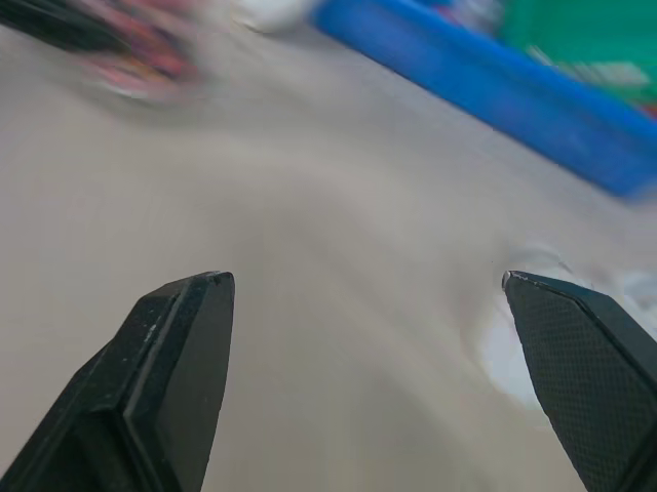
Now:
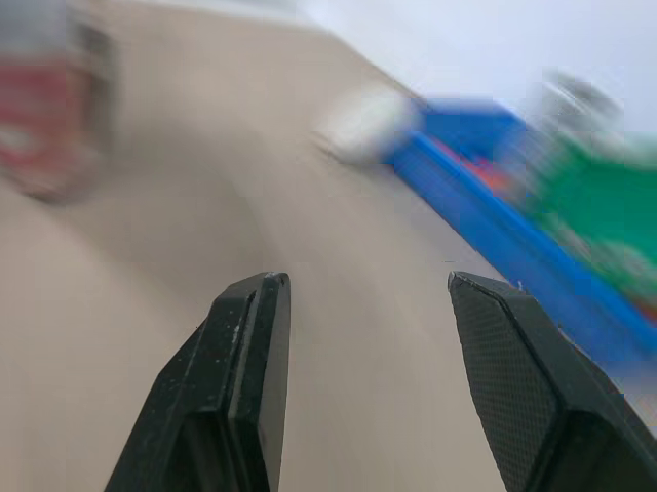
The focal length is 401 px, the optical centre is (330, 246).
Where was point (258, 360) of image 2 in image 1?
on the gripper
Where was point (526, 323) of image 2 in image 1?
on the gripper
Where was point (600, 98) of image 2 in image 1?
out of view
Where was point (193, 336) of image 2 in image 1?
on the gripper
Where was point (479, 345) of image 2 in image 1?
on the gripper
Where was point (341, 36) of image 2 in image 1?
out of view
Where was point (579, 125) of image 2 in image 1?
out of view
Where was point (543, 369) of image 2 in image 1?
on the gripper
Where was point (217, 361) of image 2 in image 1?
on the gripper
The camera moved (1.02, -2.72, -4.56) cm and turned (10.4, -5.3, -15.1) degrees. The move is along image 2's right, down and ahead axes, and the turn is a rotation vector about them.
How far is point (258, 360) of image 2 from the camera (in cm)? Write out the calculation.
Same point in image 1: it moves with the camera, so can't triangulate
Depth by eye: about 6.4 cm
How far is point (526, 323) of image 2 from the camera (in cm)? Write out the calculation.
Same point in image 1: it moves with the camera, so can't triangulate
Depth by eye: about 7.0 cm
